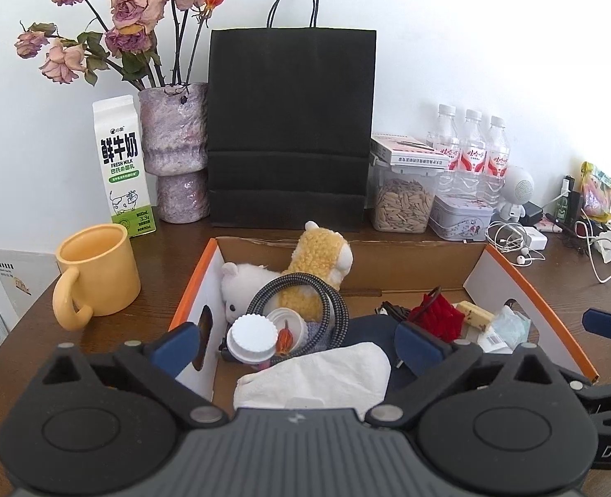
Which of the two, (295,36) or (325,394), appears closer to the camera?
(325,394)

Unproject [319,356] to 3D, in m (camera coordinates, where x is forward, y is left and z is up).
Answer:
(0.217, -0.011, -0.079)

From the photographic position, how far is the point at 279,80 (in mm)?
409

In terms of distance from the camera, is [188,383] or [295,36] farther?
[295,36]

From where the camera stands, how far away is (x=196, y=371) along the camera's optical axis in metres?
0.211

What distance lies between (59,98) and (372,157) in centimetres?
70.9

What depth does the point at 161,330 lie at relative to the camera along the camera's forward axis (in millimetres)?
291

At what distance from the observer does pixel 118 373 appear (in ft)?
0.252

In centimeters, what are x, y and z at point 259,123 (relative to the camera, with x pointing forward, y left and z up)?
(43.8, 6.9, 19.0)

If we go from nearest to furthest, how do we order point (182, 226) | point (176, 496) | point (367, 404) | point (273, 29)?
point (176, 496)
point (367, 404)
point (273, 29)
point (182, 226)

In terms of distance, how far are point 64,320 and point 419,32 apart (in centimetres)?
69.2

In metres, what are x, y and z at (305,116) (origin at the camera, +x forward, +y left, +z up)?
(0.432, 0.000, 0.198)

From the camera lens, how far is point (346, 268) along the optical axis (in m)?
0.288

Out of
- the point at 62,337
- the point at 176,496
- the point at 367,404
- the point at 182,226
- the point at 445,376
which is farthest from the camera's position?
the point at 182,226

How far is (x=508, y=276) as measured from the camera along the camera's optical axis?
289mm

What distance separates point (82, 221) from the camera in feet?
2.057

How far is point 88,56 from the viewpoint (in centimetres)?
30.9

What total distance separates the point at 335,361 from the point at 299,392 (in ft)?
0.112

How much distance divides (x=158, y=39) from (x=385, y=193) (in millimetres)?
503

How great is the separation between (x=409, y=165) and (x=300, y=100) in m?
0.187

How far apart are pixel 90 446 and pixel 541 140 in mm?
819

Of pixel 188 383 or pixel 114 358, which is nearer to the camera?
pixel 114 358

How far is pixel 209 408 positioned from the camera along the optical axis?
60 mm
